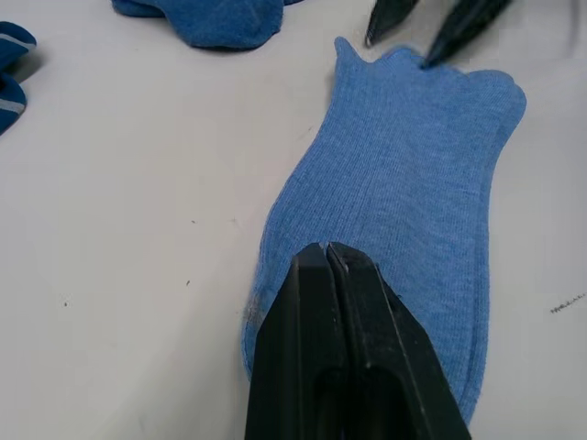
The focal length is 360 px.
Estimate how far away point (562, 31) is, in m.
0.241
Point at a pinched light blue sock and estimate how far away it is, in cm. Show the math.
Pixel: (390, 182)
Opposite edges: (277, 200), (487, 246)
Size in pixels = sqrt((487 - 277)^2 + (246 - 200)^2) = 215 px
Real size: about 7.5 cm
Distance = focal length * real size / size in pixels = 360 * 7.5 / 215 = 12.6 cm
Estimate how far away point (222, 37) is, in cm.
23.2
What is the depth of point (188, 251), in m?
0.146
